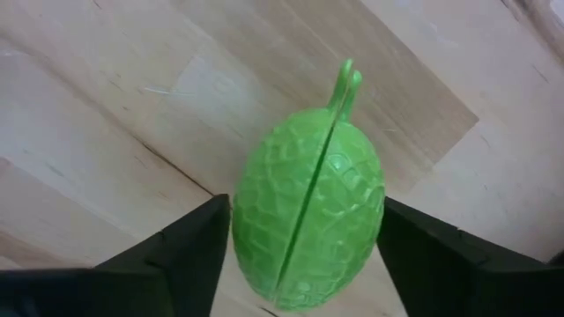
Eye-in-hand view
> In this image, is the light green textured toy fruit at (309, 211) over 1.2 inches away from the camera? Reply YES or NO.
YES.
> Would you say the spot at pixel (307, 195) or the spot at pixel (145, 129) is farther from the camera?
The spot at pixel (145, 129).
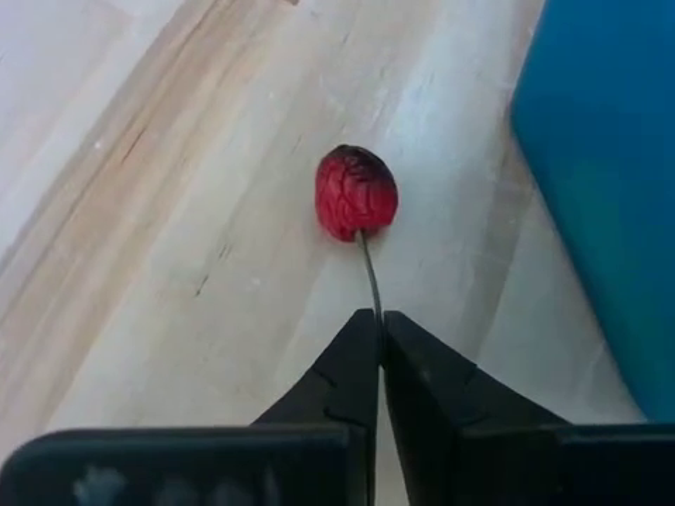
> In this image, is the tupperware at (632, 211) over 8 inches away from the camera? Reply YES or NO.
NO.
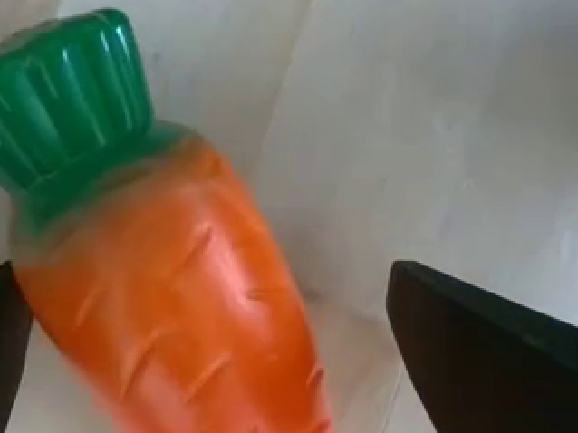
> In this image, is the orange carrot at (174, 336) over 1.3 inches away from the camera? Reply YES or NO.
YES.
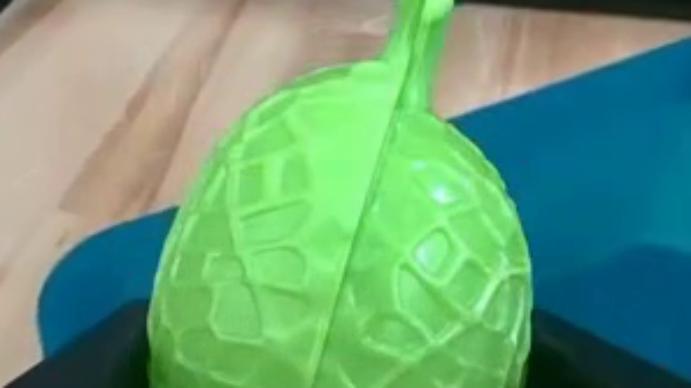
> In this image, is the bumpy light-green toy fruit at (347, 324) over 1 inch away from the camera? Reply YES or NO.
YES.
